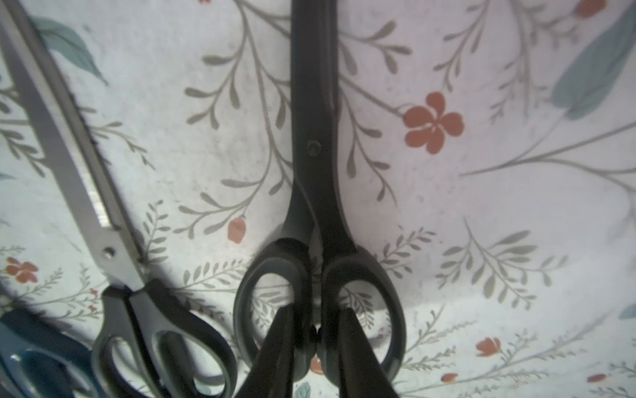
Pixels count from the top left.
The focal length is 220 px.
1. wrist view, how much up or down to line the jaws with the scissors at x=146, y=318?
I'd say 0.2 centimeters up.
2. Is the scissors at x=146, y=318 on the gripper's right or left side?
Looks like left.
